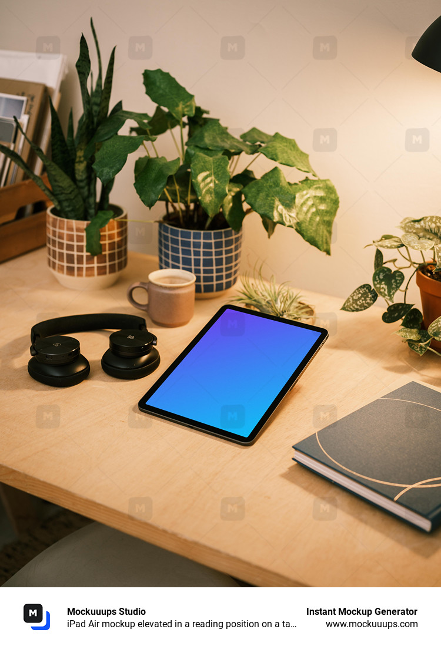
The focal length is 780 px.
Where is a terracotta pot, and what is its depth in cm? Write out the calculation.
Pixel: (77, 254)
Edges: (46, 245), (127, 258)
Span in the image = sqrt((127 - 46)^2 + (258 - 245)^2) = 82 px
True span: about 14.3 cm
Depth = focal length * true span / span in the image = 780 * 14.3 / 82 = 136.0 cm
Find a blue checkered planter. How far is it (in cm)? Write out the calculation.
Pixel: (201, 256)
Edges: (159, 239), (238, 269)
Span in the image = sqrt((238 - 159)^2 + (269 - 239)^2) = 85 px
True span: about 14.7 cm
Depth = focal length * true span / span in the image = 780 * 14.7 / 85 = 134.9 cm
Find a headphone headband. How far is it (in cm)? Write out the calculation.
Pixel: (86, 325)
Edges: (32, 329), (144, 320)
Span in the image = sqrt((144 - 32)^2 + (329 - 320)^2) = 112 px
True span: about 18.0 cm
Depth = focal length * true span / span in the image = 780 * 18.0 / 112 = 125.4 cm
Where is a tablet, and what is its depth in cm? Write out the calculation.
Pixel: (234, 373)
Edges: (157, 416), (322, 328)
Span in the image = sqrt((322 - 157)^2 + (416 - 328)^2) = 187 px
True span: about 27.1 cm
Depth = focal length * true span / span in the image = 780 * 27.1 / 187 = 113.0 cm
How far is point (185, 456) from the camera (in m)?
1.021
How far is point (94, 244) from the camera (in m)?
1.318
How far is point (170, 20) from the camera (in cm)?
147.0
